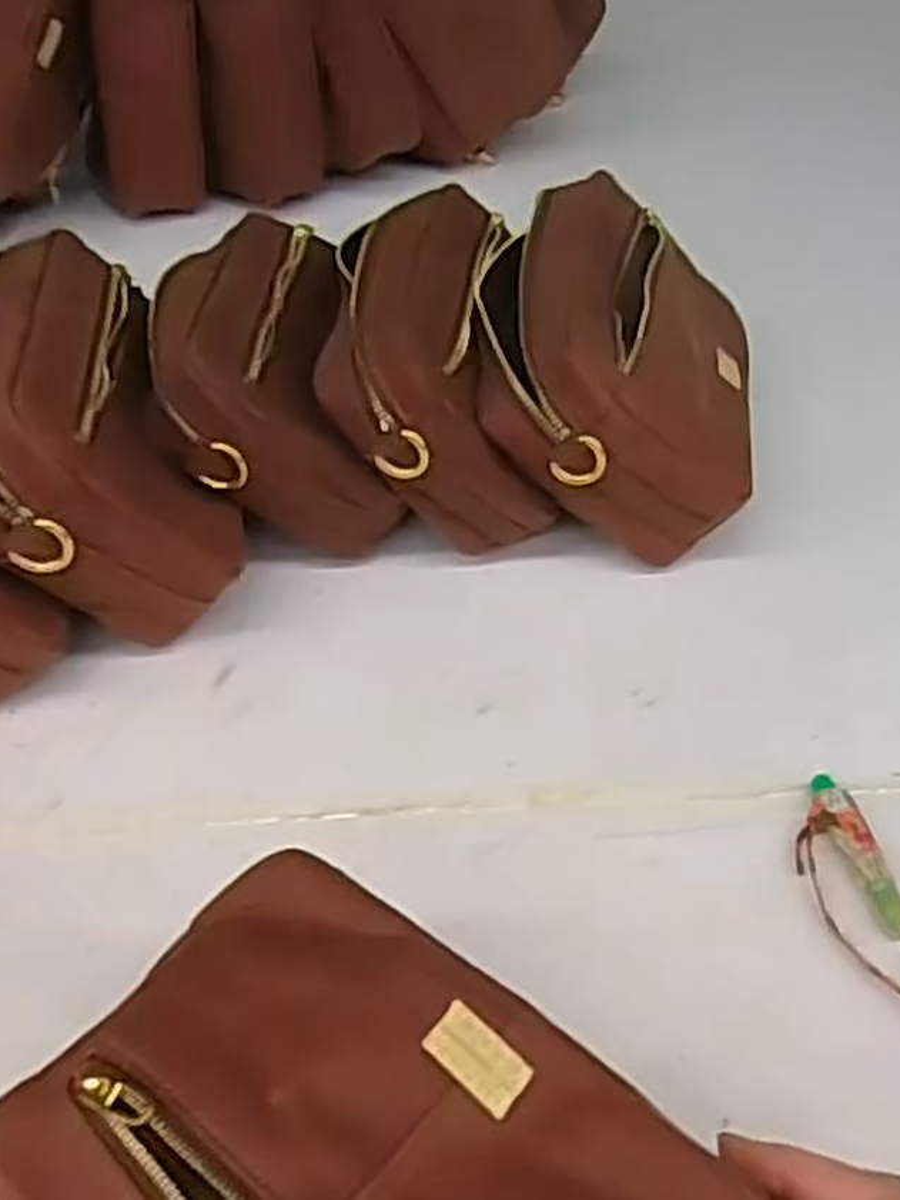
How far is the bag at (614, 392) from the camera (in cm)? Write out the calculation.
Edge pixels: (614, 178), (614, 544)
Real size ≈ 17.7 cm
Size in the image = 544 − 178 = 366 px
Focal length ≈ 1120 px
Distance = focal length × real size ÷ size in the image = 1120 × 17.7 ÷ 366 = 54.2 cm
